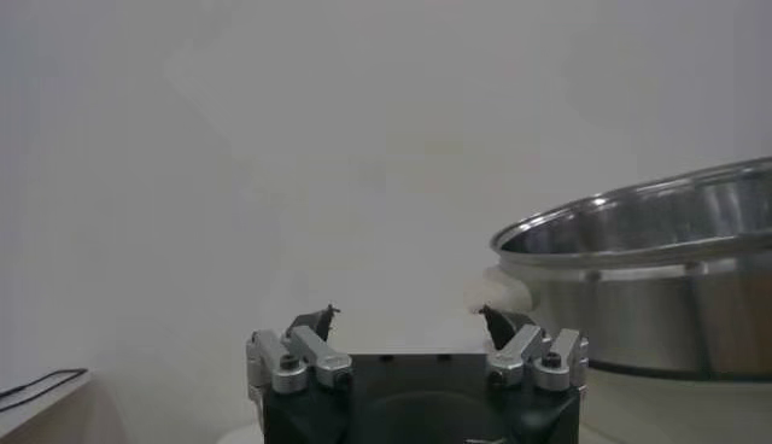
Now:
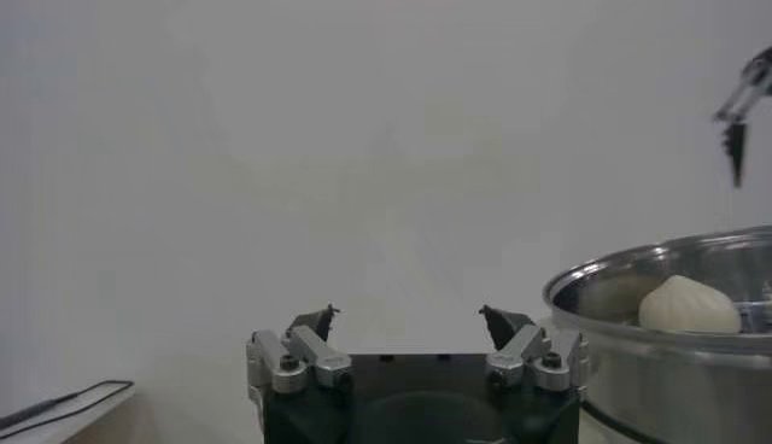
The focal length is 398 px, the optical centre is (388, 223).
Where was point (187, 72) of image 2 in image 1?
[125, 42]
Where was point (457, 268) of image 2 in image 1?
[415, 235]
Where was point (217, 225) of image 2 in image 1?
[168, 202]
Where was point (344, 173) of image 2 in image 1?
[298, 144]
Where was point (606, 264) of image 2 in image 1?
[550, 217]
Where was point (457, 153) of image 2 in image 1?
[410, 121]
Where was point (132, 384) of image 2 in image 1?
[85, 371]
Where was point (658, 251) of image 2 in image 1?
[598, 202]
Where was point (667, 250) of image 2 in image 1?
[607, 200]
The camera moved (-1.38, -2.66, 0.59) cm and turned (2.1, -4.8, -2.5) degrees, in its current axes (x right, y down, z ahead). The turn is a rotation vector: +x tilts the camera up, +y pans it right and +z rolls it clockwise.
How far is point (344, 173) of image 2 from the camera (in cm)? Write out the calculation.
Match in image 1: (298, 144)
Lens distortion: small
Without the rotation = (298, 144) rotated by (-2.1, 4.8, 2.5) degrees = (336, 157)
Disparity in y = 157 - 173 = -16 px
Pixels from centre = 157 - 223 = -66 px
Depth = (focal length * move down - pixels from centre * move ahead) / disparity = (398 * (-2.66) - (-66) * 0.59) / (-16) = (-1058.68 - (-38.94)) / (-16) = -1019.74 / (-16) = 63.7 cm
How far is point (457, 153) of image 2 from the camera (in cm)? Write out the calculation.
Match in image 1: (410, 121)
Lens distortion: small
Without the rotation = (410, 121) rotated by (-2.1, 4.8, 2.5) degrees = (447, 137)
Disparity in y = 137 - 153 = -16 px
Pixels from centre = 137 - 223 = -86 px
Depth = (focal length * move down - pixels from centre * move ahead) / disparity = (398 * (-2.66) - (-86) * 0.59) / (-16) = (-1058.68 - (-50.74)) / (-16) = -1007.94 / (-16) = 63.0 cm
